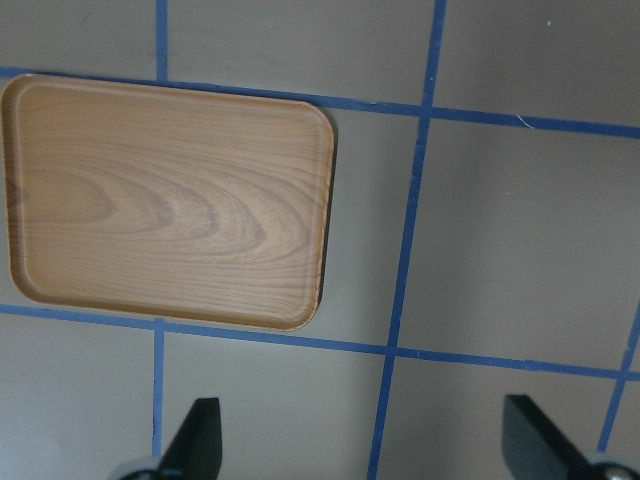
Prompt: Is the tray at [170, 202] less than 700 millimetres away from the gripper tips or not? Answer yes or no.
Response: Yes.

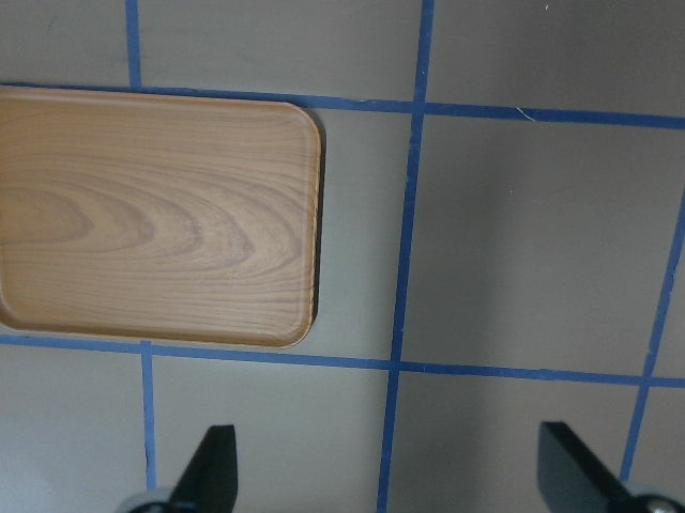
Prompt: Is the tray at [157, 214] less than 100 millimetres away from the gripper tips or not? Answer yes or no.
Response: No.

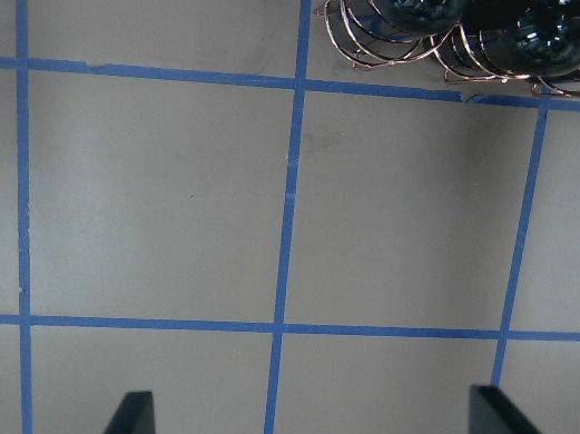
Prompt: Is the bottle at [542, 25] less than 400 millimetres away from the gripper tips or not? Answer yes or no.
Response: Yes.

